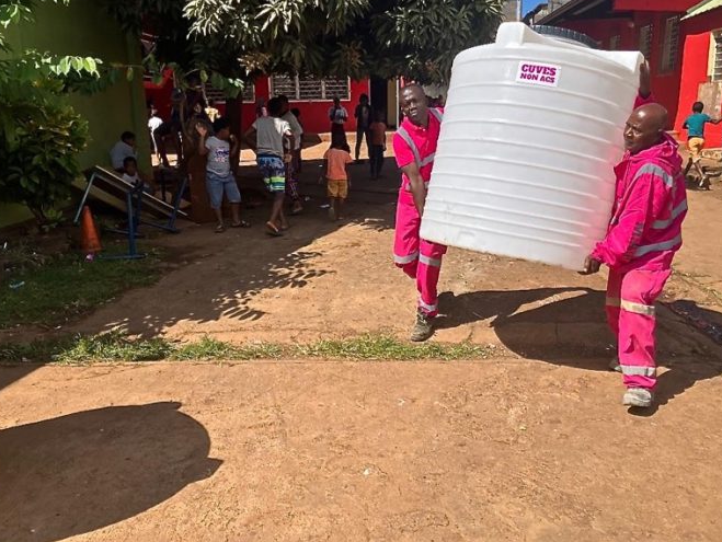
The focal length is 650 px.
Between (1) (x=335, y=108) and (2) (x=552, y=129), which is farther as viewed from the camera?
(1) (x=335, y=108)

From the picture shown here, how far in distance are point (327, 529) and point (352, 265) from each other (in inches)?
161

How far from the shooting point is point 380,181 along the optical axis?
1280 centimetres

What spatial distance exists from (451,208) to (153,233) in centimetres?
547

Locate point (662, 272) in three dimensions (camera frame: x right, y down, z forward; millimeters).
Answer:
(1637, 6, 3510)

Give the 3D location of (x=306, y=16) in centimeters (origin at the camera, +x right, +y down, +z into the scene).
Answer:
(-59, -273, 696)

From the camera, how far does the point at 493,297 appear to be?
546cm

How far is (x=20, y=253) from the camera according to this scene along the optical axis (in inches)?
262

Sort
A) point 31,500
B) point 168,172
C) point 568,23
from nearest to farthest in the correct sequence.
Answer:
point 31,500, point 168,172, point 568,23

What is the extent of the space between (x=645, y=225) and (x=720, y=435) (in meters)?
1.12

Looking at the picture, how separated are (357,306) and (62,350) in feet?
7.26

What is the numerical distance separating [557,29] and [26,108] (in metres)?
3.10

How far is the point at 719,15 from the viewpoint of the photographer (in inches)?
537

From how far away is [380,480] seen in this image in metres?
2.93

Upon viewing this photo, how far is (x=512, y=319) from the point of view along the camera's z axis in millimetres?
4952

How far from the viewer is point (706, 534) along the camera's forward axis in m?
2.53

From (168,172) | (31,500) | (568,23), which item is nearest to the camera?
(31,500)

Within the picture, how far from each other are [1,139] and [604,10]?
16.5 m

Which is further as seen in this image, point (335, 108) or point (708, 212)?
point (335, 108)

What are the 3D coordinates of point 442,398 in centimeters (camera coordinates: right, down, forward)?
(46, 72, 369)

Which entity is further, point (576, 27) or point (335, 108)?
point (576, 27)

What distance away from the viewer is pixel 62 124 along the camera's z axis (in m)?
6.82

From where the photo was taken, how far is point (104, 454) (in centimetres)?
318
